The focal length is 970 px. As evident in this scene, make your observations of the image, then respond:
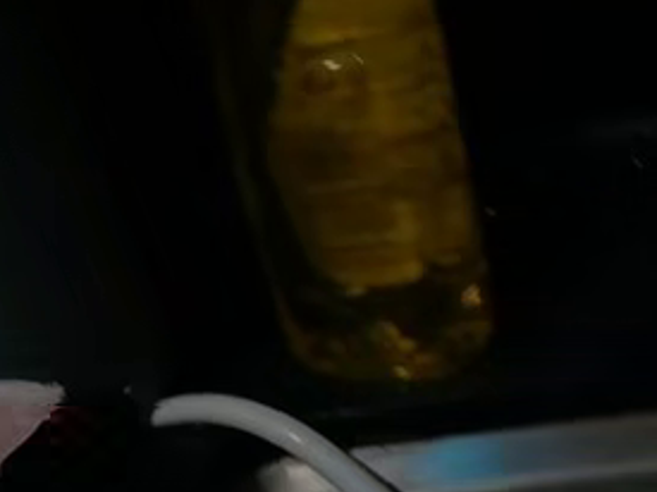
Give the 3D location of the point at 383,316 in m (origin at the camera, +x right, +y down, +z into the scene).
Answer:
(0.021, 0.026, 0.359)

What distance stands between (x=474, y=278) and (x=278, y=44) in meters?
0.11

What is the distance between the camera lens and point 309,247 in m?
0.37

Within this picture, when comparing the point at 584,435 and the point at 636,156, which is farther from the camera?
the point at 636,156

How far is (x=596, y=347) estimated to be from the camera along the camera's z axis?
1.116 ft

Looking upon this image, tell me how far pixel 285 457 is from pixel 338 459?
0.103 feet

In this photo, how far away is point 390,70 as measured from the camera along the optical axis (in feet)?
1.08

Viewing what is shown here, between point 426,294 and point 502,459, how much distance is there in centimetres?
6.6

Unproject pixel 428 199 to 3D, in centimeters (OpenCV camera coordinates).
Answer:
(3.6, -1.7, 34.2)

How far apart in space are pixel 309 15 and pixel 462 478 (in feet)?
0.55

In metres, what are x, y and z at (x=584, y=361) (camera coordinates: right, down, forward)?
(0.091, 0.040, 0.336)

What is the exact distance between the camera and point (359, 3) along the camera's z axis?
1.067 ft

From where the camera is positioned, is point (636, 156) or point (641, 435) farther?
point (636, 156)

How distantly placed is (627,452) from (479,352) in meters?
0.07

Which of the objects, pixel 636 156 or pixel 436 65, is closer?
pixel 436 65

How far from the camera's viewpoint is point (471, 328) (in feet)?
1.16

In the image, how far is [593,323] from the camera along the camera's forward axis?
35.2cm

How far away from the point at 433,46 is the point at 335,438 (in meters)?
0.14

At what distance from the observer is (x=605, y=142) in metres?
0.38

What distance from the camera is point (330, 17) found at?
331mm

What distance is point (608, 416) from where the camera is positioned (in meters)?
0.32
